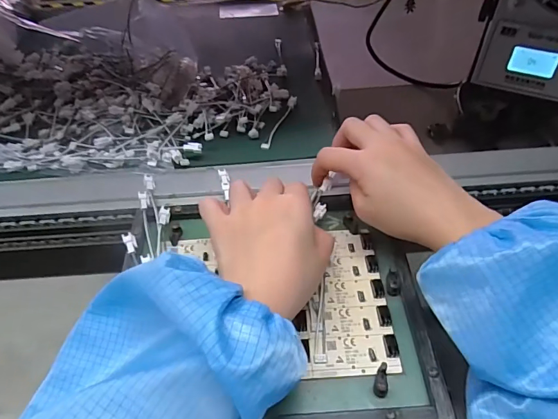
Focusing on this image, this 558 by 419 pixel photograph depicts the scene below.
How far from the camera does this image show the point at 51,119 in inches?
19.31

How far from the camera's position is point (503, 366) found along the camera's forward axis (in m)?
0.242

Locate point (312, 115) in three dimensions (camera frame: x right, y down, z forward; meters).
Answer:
(0.040, -0.113, 0.490)

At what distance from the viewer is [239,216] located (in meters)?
0.301

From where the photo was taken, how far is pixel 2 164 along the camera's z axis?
435 millimetres

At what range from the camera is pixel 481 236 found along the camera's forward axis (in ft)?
0.861

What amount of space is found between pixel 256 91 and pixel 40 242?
29.6cm

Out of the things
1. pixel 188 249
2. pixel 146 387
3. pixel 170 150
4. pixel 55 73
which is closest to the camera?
pixel 146 387

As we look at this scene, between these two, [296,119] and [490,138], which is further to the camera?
[490,138]

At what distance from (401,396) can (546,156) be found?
30.0cm

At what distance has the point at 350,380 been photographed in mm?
295

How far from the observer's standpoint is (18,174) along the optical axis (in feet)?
1.451

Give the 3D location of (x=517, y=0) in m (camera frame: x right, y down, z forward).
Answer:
(0.281, -0.246, 0.480)

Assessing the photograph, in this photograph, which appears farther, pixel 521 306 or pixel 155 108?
pixel 155 108

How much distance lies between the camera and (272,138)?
462 millimetres

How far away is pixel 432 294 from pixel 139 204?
0.879 feet

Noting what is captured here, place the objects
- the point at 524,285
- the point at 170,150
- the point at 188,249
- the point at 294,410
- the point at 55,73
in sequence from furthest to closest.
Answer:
1. the point at 55,73
2. the point at 170,150
3. the point at 188,249
4. the point at 294,410
5. the point at 524,285

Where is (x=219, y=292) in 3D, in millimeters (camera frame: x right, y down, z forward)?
(-33, 46, 228)

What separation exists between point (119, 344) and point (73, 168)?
0.773ft

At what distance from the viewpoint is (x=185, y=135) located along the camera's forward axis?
458 mm

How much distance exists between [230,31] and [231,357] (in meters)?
0.577

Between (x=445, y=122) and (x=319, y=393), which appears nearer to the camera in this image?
(x=319, y=393)

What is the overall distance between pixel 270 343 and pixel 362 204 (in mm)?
147
